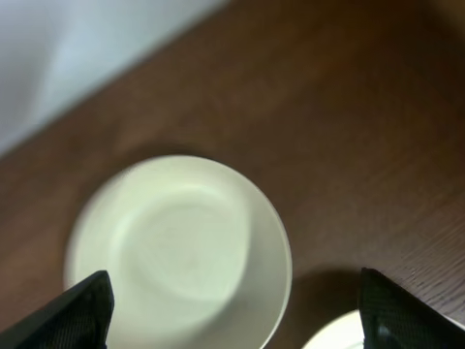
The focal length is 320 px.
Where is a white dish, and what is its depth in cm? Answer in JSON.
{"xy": [179, 228], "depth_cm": 32.5}
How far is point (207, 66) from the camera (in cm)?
35.3
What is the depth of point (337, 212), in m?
0.313
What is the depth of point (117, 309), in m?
0.310
